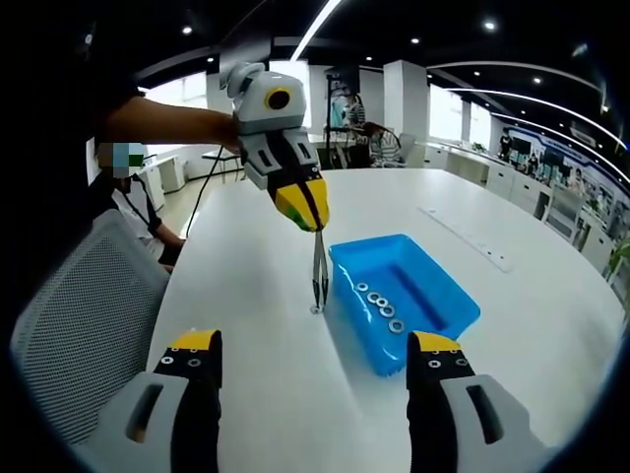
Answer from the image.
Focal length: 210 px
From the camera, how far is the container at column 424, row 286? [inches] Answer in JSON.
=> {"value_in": 9.6}
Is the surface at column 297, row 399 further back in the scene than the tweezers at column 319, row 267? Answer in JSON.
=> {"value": false}
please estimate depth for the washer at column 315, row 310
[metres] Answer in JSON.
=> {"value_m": 0.241}
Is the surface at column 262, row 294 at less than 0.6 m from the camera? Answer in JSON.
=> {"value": true}
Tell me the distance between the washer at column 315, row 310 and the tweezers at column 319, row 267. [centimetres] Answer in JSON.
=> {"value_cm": 6.5}
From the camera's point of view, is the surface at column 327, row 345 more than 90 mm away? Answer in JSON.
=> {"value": true}
